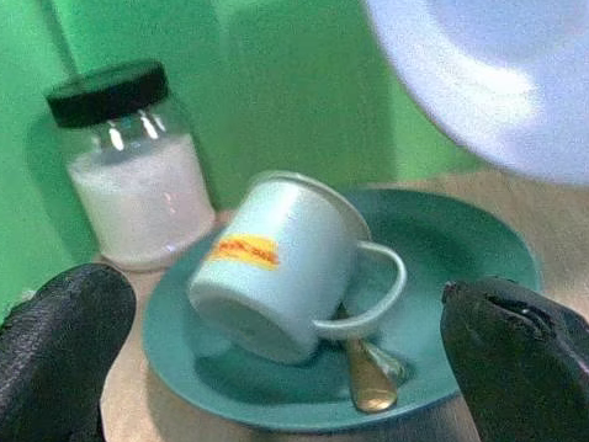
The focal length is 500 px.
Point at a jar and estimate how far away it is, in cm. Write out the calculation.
Pixel: (131, 163)
Edge pixels: (72, 186), (195, 149)
Span in the image = √((195 - 72)² + (186 - 149)²) = 128 px
Actual span ≈ 9.6 cm
Distance = focal length × actual span / span in the image = 500 × 9.6 / 128 = 37.5 cm
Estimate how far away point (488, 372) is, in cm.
8.3
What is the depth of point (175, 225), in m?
0.38
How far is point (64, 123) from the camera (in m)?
0.35
